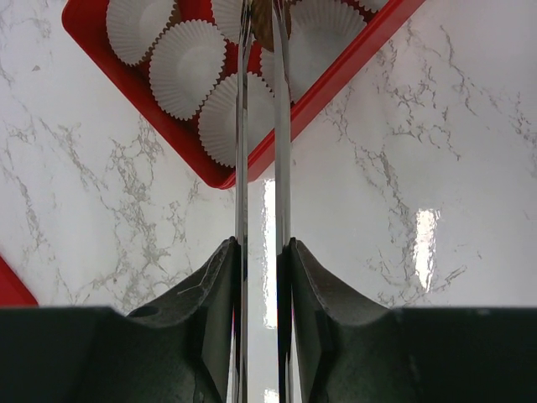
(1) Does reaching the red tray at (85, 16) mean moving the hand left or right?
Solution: left
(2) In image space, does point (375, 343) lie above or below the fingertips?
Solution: below
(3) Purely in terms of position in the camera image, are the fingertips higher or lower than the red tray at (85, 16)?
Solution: lower
